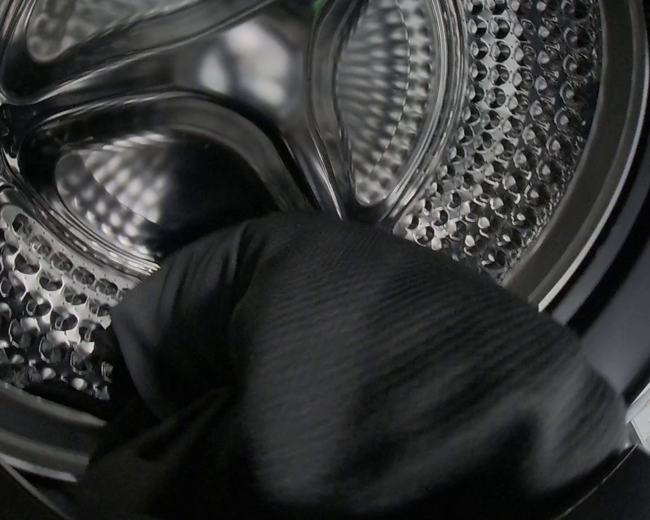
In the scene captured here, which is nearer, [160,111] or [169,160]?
[160,111]

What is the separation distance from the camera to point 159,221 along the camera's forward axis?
0.706 ft

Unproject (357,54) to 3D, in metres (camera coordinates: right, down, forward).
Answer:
(0.033, -0.188, 0.174)

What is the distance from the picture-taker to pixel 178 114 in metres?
0.149

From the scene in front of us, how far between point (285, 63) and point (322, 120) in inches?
2.37

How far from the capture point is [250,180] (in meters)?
0.213

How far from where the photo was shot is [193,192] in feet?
0.682

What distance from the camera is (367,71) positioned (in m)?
0.194

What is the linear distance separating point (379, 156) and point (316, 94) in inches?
4.98

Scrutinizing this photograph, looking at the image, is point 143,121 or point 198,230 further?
point 198,230

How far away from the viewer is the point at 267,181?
0.711 ft

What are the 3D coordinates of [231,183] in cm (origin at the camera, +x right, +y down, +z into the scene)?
(-9.0, -7.5, 21.1)

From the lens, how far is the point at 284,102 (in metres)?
0.173

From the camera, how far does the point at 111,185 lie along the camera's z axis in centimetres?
16.7

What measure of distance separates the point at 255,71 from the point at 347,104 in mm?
93

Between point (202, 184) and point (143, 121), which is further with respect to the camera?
point (202, 184)

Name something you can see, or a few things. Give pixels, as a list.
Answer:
- drum (507, 55)

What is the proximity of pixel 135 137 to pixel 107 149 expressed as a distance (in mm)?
32
